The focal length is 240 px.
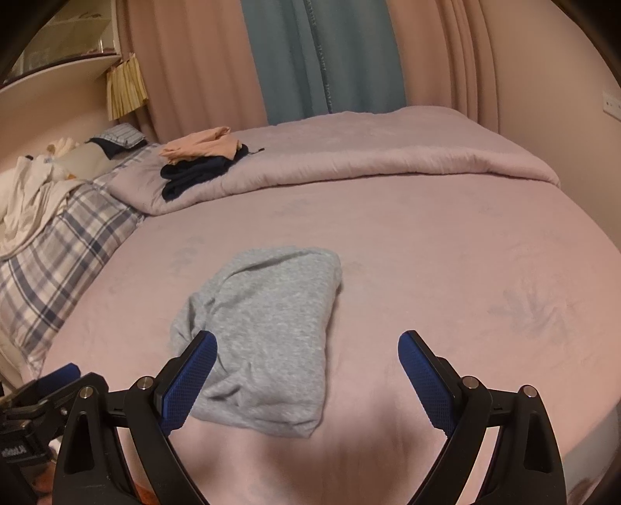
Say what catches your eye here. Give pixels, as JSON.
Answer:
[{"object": "curtains", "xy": [322, 58]}]

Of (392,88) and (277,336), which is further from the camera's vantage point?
(392,88)

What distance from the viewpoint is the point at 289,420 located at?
19.2 cm

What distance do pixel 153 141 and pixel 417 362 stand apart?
70.91 inches

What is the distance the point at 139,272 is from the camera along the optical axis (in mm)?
500

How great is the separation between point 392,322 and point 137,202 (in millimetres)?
933

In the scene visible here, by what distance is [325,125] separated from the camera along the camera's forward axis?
3.179 feet

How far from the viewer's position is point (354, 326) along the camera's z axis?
0.961 feet

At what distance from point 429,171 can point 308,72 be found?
37.71 inches

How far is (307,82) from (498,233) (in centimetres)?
123.7

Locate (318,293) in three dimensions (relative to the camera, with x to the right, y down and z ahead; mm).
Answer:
(9, 31, 271)

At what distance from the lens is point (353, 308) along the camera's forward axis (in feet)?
1.029

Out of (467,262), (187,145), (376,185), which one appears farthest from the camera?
(187,145)

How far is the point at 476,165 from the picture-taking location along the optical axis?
540mm

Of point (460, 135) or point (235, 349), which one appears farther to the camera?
point (460, 135)

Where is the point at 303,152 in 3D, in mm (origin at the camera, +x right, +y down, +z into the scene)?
(-21, -352, 681)

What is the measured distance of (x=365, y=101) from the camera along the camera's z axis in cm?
110.2

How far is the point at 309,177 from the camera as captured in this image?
64.6cm
